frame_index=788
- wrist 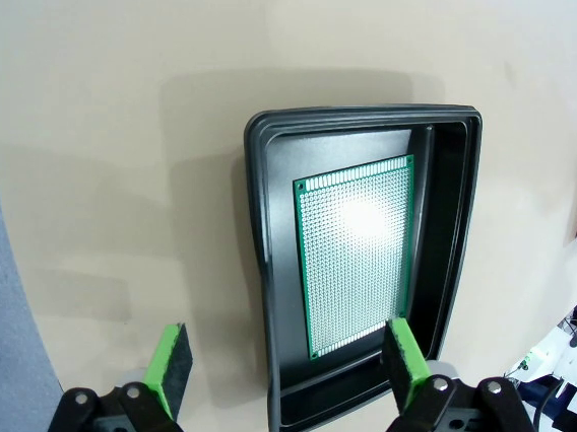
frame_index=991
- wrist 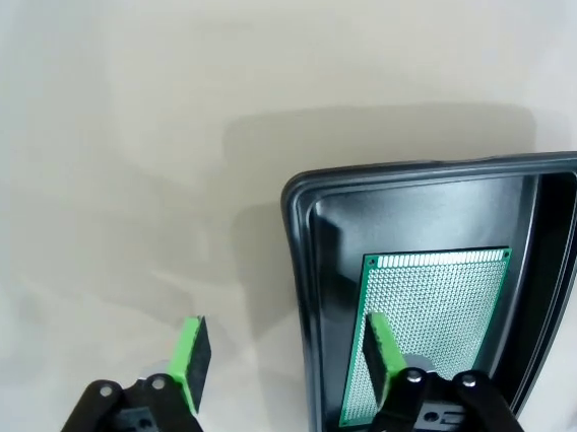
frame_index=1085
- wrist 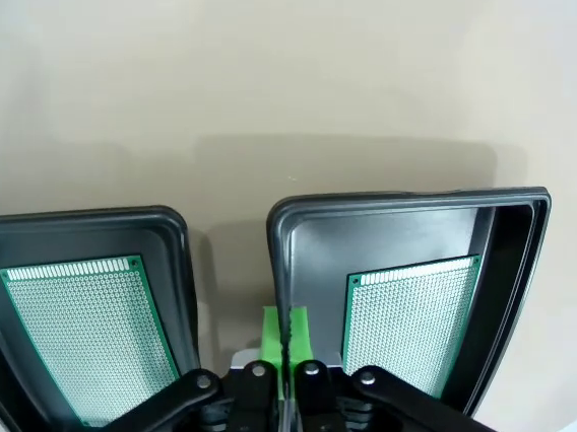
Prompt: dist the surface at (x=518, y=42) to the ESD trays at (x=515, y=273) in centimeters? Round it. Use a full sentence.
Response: A string stretched from the surface at (x=518, y=42) to the ESD trays at (x=515, y=273) would measure 12 cm.

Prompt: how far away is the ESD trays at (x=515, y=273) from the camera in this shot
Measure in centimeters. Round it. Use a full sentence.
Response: In this image, the depth of the ESD trays at (x=515, y=273) is roughly 16 cm.

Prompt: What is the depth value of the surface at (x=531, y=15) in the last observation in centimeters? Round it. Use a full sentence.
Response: In camera coordinates, the surface at (x=531, y=15) in the last observation has a depth of 14 cm.

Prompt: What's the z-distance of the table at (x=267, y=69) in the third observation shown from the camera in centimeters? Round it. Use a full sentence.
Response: The range from the camera to the table at (x=267, y=69) in the third observation shown is 13 cm.

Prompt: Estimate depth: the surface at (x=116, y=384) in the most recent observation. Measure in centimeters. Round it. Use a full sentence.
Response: In camera coordinates, the surface at (x=116, y=384) in the most recent observation has a depth of 17 cm.

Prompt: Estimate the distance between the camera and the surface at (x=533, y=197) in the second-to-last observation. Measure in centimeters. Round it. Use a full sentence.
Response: From the lens, the surface at (x=533, y=197) in the second-to-last observation is about 15 cm away.

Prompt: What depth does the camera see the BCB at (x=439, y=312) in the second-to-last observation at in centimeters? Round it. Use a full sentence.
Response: The BCB at (x=439, y=312) in the second-to-last observation lies at roughly 17 cm from the camera.

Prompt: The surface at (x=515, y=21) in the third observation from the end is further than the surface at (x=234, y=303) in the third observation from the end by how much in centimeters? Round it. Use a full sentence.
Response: Subtracting the depth of the surface at (x=234, y=303) in the third observation from the end from that of the surface at (x=515, y=21) in the third observation from the end gives 4 cm.

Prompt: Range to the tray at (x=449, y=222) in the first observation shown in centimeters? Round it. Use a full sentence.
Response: Seen from the camera, the tray at (x=449, y=222) in the first observation shown lies at a depth of 21 cm.

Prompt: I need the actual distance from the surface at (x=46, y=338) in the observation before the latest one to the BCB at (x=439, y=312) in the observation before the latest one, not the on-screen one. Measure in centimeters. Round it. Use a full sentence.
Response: As the crow flies, the surface at (x=46, y=338) in the observation before the latest one to the BCB at (x=439, y=312) in the observation before the latest one is 21 cm.

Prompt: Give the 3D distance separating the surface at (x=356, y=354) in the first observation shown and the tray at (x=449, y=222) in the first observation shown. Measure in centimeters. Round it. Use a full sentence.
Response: As the crow flies, the surface at (x=356, y=354) in the first observation shown to the tray at (x=449, y=222) in the first observation shown is 11 cm.

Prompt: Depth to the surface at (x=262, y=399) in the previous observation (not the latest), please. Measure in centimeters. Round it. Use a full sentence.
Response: The photo places the surface at (x=262, y=399) in the previous observation (not the latest) at a depth of 19 cm.

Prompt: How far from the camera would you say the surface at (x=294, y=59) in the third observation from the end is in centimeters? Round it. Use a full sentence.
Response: The range from the camera to the surface at (x=294, y=59) in the third observation from the end is 16 cm.

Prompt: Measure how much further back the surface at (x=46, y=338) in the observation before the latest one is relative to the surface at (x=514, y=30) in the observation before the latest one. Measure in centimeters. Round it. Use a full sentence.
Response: The range offset of the surface at (x=46, y=338) in the observation before the latest one beyond the surface at (x=514, y=30) in the observation before the latest one is 4 cm.

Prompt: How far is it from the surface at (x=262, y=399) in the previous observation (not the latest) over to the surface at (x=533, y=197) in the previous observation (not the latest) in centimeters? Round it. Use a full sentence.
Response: The real-world distance between the surface at (x=262, y=399) in the previous observation (not the latest) and the surface at (x=533, y=197) in the previous observation (not the latest) is approximately 18 cm.

